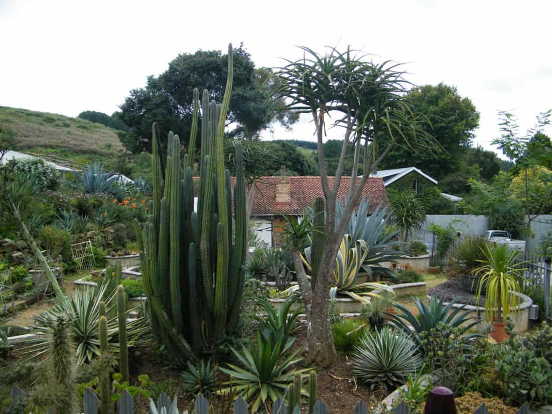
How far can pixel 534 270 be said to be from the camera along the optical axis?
777cm

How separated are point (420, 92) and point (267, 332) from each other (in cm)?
3387

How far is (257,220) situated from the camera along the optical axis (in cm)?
2031

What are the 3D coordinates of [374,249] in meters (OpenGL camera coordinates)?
(2.43, -1.05, -9.98)

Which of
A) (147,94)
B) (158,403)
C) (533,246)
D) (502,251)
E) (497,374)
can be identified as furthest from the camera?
(147,94)

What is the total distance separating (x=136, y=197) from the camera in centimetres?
1808

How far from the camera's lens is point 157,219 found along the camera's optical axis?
464 cm

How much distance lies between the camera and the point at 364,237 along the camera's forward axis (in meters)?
10.2

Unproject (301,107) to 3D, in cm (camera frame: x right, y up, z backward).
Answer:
(29, 112, -454)

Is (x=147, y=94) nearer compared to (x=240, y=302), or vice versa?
(x=240, y=302)

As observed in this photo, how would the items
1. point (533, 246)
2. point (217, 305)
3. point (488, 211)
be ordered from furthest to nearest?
point (488, 211) → point (533, 246) → point (217, 305)

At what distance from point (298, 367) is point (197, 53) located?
26.4 m

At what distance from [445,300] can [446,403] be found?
20.8 ft

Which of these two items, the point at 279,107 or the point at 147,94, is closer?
the point at 279,107

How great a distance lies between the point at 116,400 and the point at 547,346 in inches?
139

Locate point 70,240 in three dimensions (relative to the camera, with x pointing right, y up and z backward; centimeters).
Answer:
(-578, -95, -1132)

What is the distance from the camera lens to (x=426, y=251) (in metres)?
14.2

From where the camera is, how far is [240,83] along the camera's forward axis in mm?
27438

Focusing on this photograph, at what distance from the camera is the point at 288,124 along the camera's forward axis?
36.7 meters

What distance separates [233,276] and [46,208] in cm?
1062

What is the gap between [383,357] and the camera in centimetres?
410

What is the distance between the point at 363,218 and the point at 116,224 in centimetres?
908
